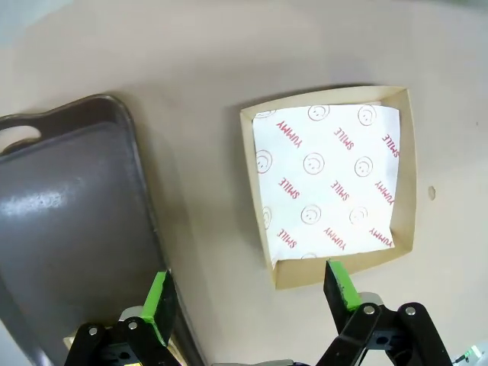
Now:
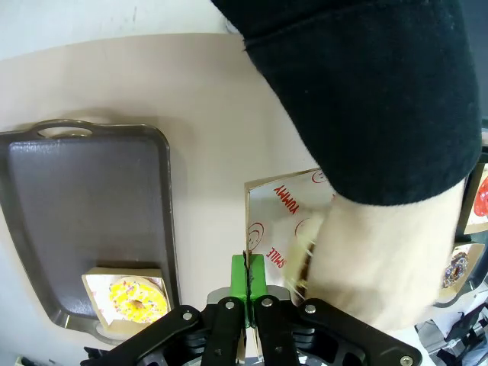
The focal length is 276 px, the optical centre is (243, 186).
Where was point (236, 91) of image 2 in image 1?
[225, 22]
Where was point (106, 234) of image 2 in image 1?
[86, 280]
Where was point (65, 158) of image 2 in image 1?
[19, 178]
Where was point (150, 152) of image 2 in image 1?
[116, 141]
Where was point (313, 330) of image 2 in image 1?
on the gripper
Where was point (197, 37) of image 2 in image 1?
out of view
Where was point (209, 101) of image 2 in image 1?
[188, 46]
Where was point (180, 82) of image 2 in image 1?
[142, 32]
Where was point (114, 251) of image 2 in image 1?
[103, 303]
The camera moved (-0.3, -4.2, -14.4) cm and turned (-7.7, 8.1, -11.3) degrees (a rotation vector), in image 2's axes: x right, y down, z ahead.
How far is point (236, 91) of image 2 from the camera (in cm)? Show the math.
In image 1: (225, 22)
Lens distortion: too large to triangulate
Estimated depth ≈ 31.1 cm
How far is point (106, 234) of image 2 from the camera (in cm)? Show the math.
In image 1: (86, 280)
Lens distortion: too large to triangulate
Estimated depth ≈ 36.2 cm
